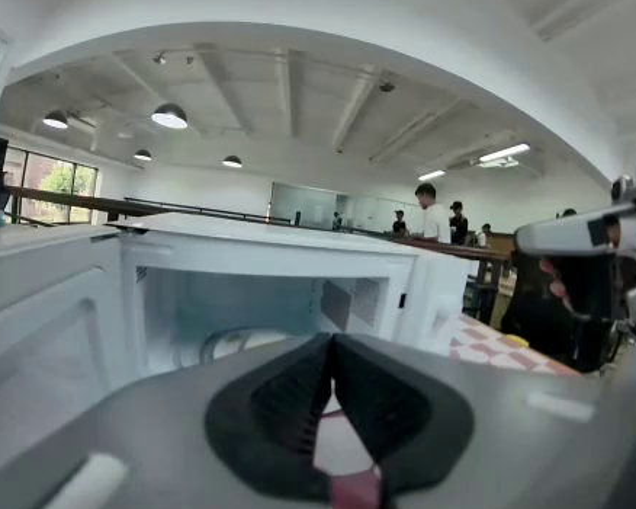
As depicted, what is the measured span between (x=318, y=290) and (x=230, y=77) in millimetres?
4189

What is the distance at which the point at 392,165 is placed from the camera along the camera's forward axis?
4.892 m

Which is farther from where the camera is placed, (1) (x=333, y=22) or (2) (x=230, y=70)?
(2) (x=230, y=70)

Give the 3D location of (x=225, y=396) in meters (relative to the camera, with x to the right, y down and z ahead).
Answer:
(-0.028, 0.043, 0.059)

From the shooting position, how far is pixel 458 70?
105.3cm

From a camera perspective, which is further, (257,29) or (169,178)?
(169,178)

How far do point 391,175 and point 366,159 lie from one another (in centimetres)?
72.4

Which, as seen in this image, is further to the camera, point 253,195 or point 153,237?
point 253,195

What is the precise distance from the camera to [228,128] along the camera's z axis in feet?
13.938

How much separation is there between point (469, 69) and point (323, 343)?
201.6cm

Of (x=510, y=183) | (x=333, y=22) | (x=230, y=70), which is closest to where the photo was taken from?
(x=333, y=22)

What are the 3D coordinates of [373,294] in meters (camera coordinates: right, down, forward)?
(0.082, 0.060, 0.319)

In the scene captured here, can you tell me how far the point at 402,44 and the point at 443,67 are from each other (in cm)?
33.2

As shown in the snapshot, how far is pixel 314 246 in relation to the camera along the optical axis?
8.74 inches

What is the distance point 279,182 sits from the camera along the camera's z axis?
4673 mm

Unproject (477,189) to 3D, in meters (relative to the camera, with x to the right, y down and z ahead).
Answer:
(3.765, -1.439, 4.310)

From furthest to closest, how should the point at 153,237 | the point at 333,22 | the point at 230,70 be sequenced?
the point at 230,70 → the point at 333,22 → the point at 153,237

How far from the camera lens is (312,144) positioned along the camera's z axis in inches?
182.70

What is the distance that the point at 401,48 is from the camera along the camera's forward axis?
978 mm

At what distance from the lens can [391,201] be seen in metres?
4.892

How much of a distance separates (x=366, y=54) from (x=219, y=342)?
5.506ft

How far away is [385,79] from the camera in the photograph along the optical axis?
2.314 metres

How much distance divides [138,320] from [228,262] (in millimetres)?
103
